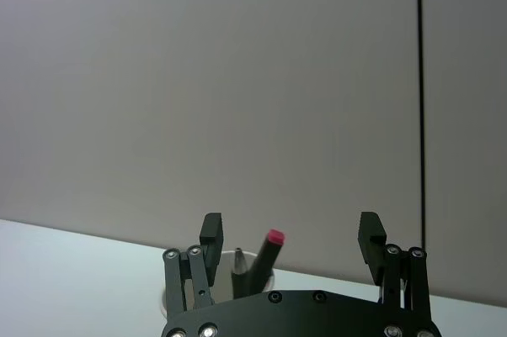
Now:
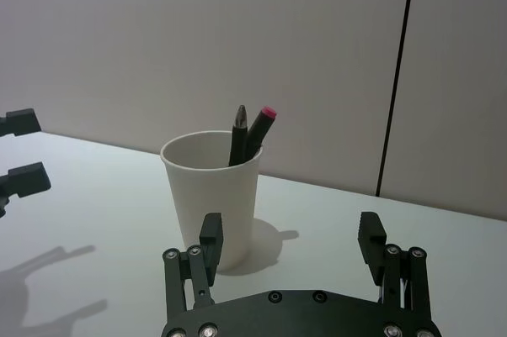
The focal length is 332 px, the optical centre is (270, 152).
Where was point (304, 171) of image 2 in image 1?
[335, 265]
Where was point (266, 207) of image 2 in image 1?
hidden
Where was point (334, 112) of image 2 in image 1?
[358, 201]
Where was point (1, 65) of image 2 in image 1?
[35, 173]
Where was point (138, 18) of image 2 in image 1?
[149, 122]
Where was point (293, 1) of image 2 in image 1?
[297, 93]
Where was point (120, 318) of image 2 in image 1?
out of view
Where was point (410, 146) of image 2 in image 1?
[453, 235]
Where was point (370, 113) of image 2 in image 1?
[399, 200]
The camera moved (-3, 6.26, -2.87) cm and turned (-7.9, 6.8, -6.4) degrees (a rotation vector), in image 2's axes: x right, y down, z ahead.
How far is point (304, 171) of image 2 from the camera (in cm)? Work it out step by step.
In image 1: (335, 265)
Lens distortion: small
Without the rotation = (335, 265) rotated by (7.9, -6.8, 6.4) degrees = (283, 219)
Shift in y = 219 - 171 = 48 px
Pixels from centre = 219 - 152 = 67 px
Depth = (focal length * move down - pixels from centre * move ahead) / shift = (332 * 6.26 - 67 * (-2.87)) / 48 = (2078.32 - (-192.29)) / 48 = 2270.61 / 48 = 47.3 cm
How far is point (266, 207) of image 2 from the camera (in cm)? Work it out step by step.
In image 1: hidden, so can't triangulate
Estimated depth ≈ 41.0 cm
